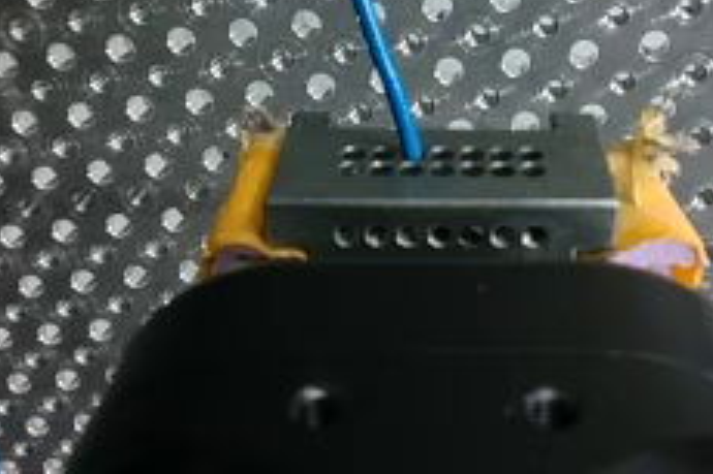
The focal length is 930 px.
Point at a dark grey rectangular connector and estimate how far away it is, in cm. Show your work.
Location: (506, 196)
Endpoints: (271, 187), (612, 187)
Size in the image = 612 - 271 = 341 px
Actual size ≈ 4.2 cm
Depth = focal length * actual size / size in the image = 930 * 4.2 / 341 = 11.5 cm
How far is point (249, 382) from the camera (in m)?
0.074
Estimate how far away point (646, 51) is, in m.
0.267
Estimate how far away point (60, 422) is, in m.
0.352
